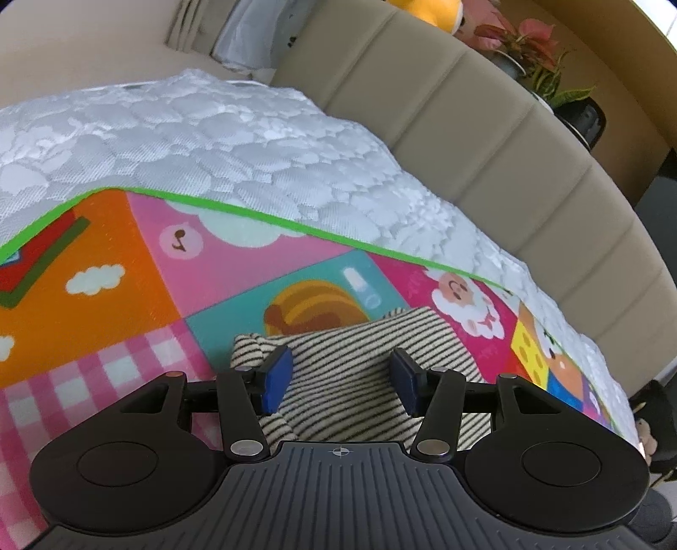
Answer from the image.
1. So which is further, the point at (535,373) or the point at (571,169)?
the point at (571,169)
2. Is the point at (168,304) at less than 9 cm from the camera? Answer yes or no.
no
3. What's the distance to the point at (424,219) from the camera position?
roughly 48.8 cm
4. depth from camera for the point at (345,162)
roughly 47.8 cm
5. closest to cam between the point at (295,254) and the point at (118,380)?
the point at (118,380)
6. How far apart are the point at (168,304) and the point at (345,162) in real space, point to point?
roughly 38.7 cm
